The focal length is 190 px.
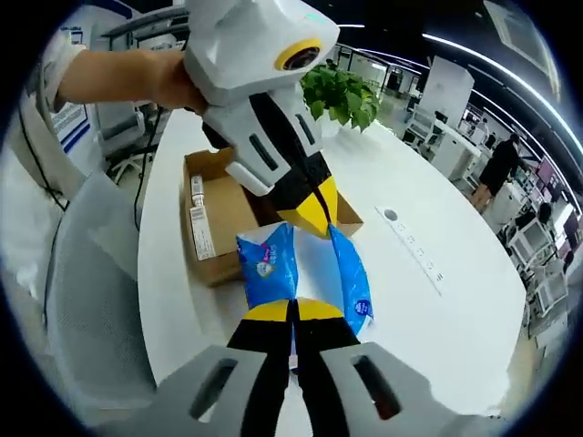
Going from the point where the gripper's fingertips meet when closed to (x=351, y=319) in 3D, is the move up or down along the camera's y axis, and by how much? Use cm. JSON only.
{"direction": "down", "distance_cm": 2.4}

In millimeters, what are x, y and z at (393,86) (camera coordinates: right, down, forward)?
(3120, -4002, 4334)

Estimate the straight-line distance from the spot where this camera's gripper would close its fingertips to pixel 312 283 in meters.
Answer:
0.010

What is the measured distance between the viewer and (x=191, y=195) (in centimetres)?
38.1

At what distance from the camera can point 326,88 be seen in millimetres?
546

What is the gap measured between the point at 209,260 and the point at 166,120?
8.593 ft

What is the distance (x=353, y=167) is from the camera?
59.6 centimetres

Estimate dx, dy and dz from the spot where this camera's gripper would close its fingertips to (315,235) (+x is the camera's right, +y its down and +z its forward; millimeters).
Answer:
(7, -39, 25)

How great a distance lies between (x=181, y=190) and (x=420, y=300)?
605 mm

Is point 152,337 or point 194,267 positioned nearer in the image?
point 152,337

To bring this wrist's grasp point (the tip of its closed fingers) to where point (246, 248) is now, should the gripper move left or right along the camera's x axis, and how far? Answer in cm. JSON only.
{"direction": "left", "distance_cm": 4.8}

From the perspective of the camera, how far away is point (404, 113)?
3.727 metres

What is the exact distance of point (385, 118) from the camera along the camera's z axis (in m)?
3.883

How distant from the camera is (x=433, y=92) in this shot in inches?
127.17

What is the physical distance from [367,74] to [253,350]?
22.219 feet

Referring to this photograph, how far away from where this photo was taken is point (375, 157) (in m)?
0.684

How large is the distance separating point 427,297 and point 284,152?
40.6cm

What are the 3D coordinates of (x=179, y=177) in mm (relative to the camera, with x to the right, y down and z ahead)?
(-313, -106, 461)

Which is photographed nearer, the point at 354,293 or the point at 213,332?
the point at 354,293

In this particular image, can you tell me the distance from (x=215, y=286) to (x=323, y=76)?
2.141ft

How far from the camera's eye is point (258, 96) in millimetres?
116

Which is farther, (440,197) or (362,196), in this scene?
(440,197)

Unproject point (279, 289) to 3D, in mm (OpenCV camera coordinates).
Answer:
(-9, 51, 126)

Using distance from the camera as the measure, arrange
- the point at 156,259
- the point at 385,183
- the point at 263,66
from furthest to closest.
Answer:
the point at 385,183, the point at 156,259, the point at 263,66

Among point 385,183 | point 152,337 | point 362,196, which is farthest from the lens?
point 385,183

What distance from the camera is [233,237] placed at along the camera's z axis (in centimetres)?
35.6

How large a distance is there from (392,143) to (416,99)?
506.9 cm
